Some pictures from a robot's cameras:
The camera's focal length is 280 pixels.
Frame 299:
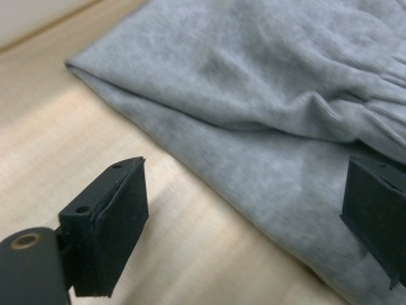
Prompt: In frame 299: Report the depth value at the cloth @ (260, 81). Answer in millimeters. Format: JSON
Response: {"result_mm": 116}

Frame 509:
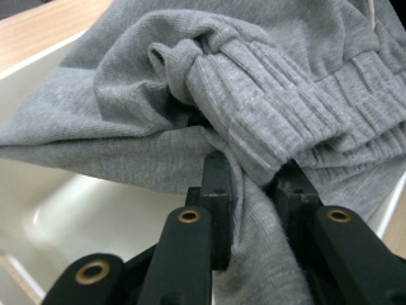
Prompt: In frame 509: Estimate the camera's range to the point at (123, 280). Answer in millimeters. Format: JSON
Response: {"result_mm": 62}

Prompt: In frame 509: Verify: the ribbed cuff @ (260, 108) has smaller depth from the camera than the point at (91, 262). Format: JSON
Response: {"result": false}

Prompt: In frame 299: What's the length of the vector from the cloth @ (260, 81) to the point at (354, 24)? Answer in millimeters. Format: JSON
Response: {"result_mm": 53}

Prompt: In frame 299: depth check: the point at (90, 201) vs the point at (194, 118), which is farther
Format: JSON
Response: {"result": "point at (194, 118)"}

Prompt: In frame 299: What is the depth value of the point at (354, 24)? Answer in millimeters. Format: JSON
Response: {"result_mm": 120}

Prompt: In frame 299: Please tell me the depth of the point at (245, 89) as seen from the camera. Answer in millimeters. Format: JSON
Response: {"result_mm": 116}

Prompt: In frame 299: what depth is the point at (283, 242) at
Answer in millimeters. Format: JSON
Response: {"result_mm": 105}

